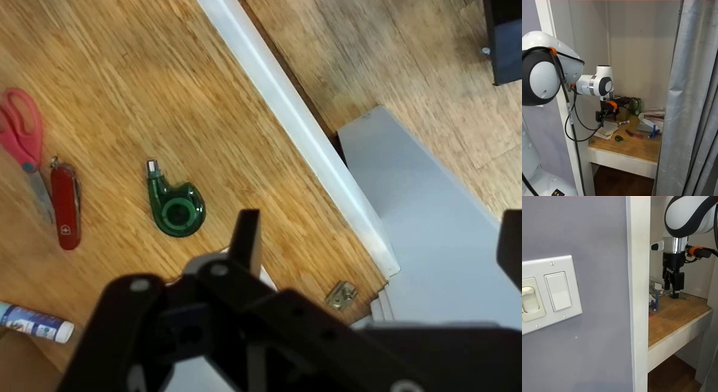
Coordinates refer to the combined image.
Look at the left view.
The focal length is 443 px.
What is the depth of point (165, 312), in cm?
10.7
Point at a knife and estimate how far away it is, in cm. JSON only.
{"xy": [66, 208], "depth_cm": 43.5}
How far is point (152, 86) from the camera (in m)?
0.412
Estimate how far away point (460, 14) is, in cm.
106.7
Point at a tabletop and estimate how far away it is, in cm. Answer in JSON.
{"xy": [119, 102], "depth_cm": 41.6}
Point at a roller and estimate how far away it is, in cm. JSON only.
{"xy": [178, 213], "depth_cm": 43.4}
